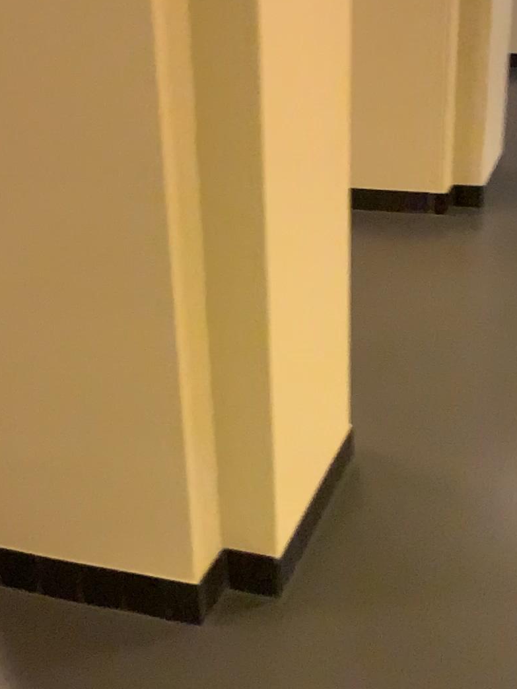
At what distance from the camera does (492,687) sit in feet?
6.21

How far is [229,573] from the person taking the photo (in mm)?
2142

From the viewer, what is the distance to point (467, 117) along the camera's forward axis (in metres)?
4.27

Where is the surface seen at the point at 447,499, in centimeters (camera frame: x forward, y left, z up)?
(244, -44, -36)

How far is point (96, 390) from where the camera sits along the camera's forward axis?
194 centimetres

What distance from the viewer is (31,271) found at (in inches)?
74.4

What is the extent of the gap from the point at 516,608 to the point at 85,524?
2.85 feet

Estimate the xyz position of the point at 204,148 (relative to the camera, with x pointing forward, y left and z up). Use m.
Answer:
(1.75, 0.09, 0.33)

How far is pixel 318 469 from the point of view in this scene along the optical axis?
2.28 meters

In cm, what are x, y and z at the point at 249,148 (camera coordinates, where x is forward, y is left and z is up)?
(175, 2, 33)

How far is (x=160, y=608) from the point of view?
82.9 inches

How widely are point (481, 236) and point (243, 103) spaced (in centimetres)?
254

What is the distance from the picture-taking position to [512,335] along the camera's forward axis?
128 inches

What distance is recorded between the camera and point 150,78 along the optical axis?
1.64 meters
